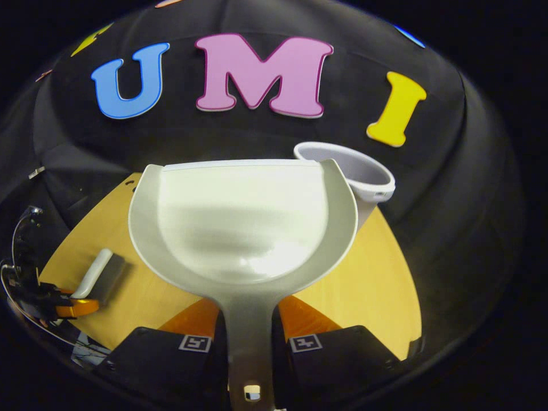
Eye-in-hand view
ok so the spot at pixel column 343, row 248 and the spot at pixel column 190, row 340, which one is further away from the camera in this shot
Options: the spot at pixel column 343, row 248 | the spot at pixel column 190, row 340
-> the spot at pixel column 343, row 248
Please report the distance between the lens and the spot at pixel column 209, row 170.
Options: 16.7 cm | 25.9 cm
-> 16.7 cm
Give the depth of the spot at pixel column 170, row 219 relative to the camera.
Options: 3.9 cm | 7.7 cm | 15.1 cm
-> 15.1 cm
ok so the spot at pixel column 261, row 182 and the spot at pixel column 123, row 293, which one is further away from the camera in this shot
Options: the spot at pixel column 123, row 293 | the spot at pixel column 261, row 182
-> the spot at pixel column 123, row 293
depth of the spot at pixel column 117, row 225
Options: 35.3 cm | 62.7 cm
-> 35.3 cm
